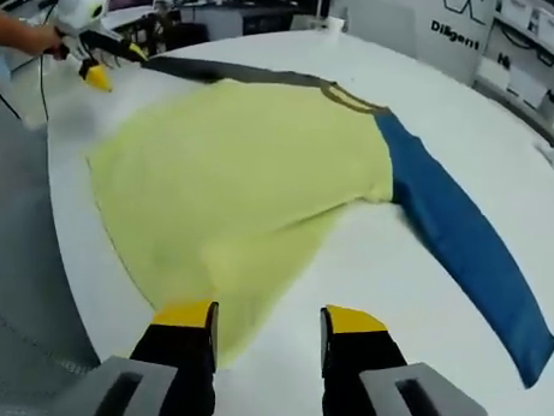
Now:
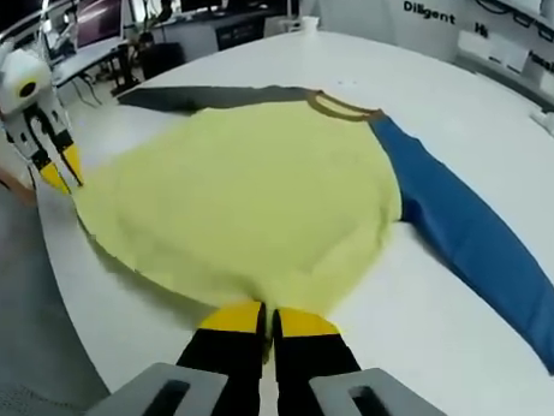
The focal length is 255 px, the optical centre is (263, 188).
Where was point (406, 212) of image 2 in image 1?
[397, 195]
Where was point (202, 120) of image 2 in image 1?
[220, 90]
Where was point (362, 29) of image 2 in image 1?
[386, 39]
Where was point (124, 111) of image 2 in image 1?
[144, 74]
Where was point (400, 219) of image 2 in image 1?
[391, 200]
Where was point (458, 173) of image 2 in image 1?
[453, 175]
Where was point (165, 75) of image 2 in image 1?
[189, 48]
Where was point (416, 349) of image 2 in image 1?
[392, 321]
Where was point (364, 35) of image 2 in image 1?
[387, 45]
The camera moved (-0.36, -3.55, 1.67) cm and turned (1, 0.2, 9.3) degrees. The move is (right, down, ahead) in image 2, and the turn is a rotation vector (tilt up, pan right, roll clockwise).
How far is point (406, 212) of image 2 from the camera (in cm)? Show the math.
In image 1: (397, 195)
Lens distortion: too large to triangulate
Depth ≈ 22.9 cm
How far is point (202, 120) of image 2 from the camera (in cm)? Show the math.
In image 1: (220, 90)
Lens distortion: too large to triangulate
Depth ≈ 39.1 cm
